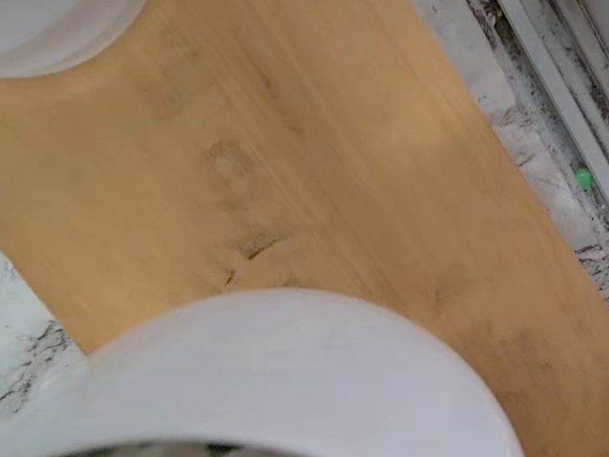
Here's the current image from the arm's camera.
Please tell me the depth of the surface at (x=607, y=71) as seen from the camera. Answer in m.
I'd estimate 0.330 meters.
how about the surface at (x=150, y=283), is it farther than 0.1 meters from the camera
Yes
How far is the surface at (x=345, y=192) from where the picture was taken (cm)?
The camera is 20.8 centimeters from the surface at (x=345, y=192).
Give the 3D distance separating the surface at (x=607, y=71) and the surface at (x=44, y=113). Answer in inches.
~10.7 inches
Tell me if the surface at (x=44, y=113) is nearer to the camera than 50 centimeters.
Yes
